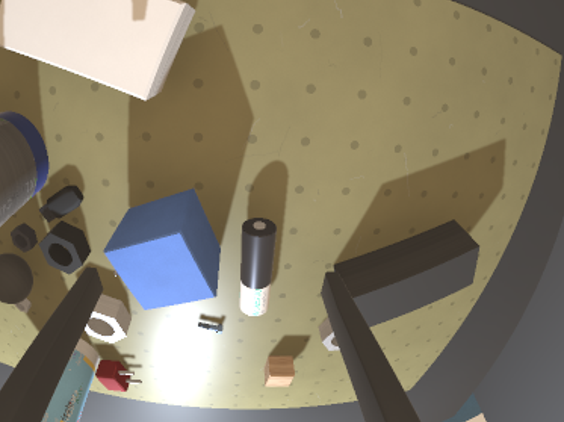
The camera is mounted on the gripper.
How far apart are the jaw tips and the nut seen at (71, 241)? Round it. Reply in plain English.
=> Distance from the fingertips to the nut seen at (71, 241): 0.12 meters.
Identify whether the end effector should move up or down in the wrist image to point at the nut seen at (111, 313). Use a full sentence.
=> To point straight at the nut seen at (111, 313), the robot's hand shifts in its camera picture down.
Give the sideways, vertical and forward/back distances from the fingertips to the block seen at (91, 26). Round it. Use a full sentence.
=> The gripper-frame move from the fingertips to the block seen at (91, 26) is 0.05 meters left, 0.10 meters up and 0.05 meters forward.
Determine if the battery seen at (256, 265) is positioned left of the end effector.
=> Nope.
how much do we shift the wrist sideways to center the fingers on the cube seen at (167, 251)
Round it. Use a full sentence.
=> Seen from the wrist camera, the cube seen at (167, 251) is offset from the fingertips by 0.02 meters left.
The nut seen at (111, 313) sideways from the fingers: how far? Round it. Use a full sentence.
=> In the left-right direction, the nut seen at (111, 313) is displaced from the claw by 0.09 meters left.
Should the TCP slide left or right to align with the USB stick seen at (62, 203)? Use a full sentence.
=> Relative to the gripper, the USB stick seen at (62, 203) is on the left.
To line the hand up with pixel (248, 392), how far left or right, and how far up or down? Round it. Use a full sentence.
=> For the TCP to aim directly at pixel (248, 392), the required in-plane correction is 0.02 meters right and 0.26 meters down.
